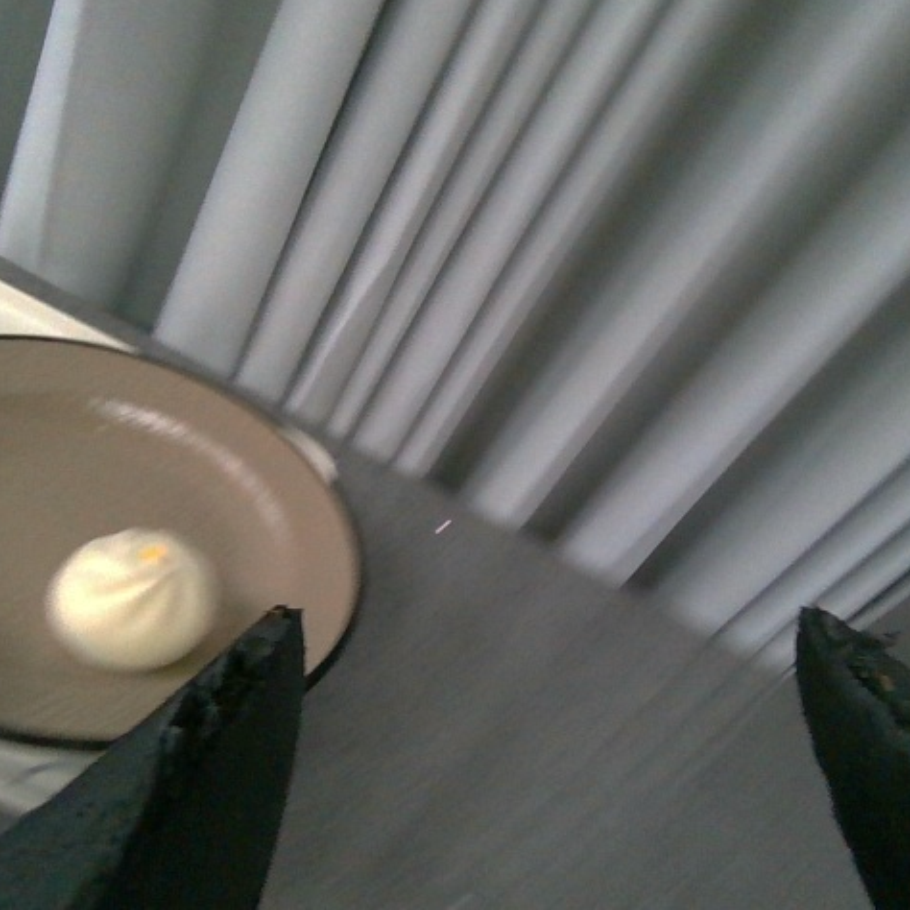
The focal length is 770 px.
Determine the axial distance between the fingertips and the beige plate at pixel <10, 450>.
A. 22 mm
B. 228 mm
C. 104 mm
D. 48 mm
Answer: B.
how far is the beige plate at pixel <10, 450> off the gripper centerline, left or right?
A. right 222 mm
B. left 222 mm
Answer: B.
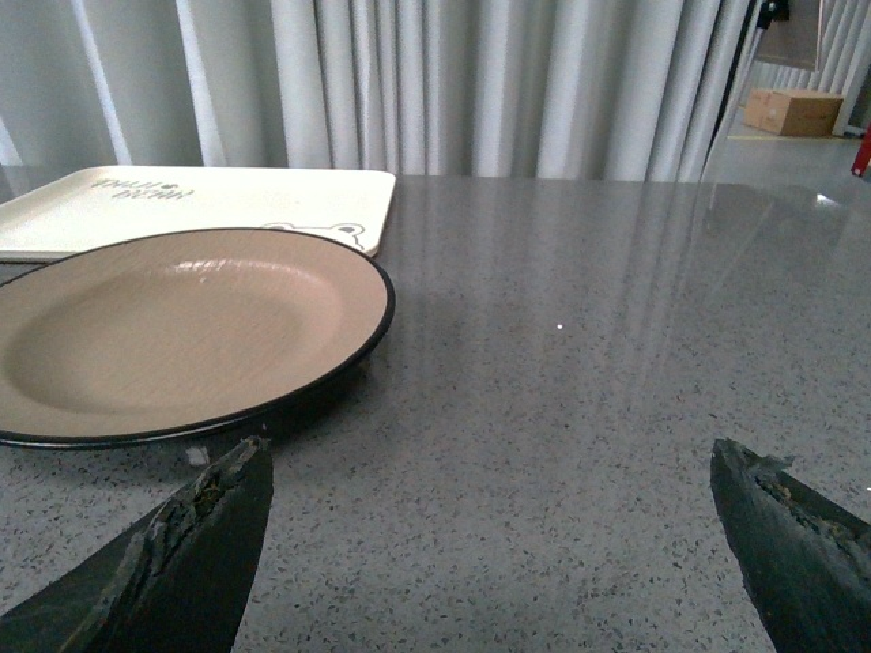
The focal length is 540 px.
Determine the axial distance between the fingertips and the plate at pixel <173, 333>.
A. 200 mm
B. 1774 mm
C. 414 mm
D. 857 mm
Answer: A.
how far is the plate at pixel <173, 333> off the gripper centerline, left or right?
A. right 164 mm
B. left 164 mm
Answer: B.
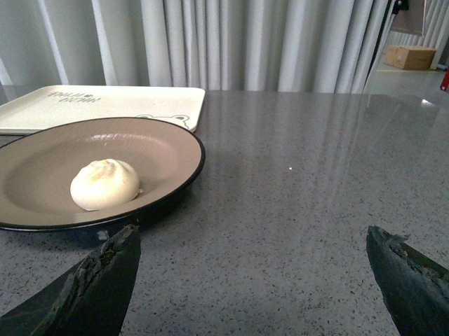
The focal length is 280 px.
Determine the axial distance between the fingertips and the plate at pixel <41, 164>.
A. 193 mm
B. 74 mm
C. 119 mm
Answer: A.
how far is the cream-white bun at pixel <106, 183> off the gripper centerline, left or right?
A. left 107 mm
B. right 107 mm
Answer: A.
